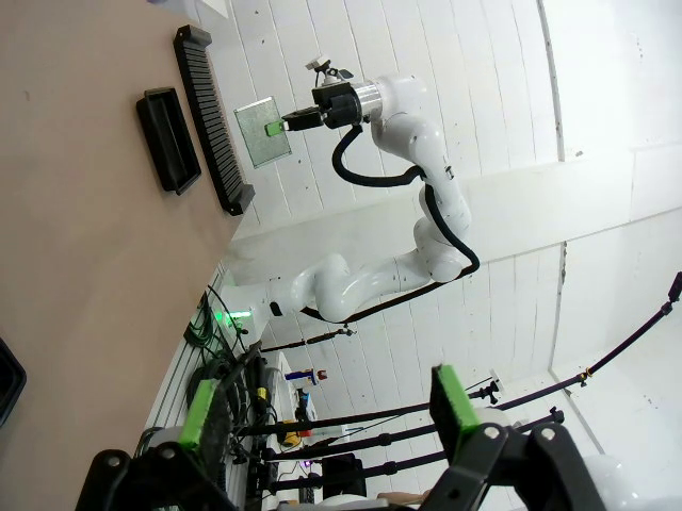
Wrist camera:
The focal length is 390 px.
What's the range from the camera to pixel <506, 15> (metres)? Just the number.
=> 1.665
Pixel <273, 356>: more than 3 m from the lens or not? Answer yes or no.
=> no
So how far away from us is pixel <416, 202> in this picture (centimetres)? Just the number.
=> 215.0
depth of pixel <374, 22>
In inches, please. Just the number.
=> 67.6
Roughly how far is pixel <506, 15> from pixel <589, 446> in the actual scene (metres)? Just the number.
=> 2.927
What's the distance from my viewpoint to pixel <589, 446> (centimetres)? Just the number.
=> 216.1
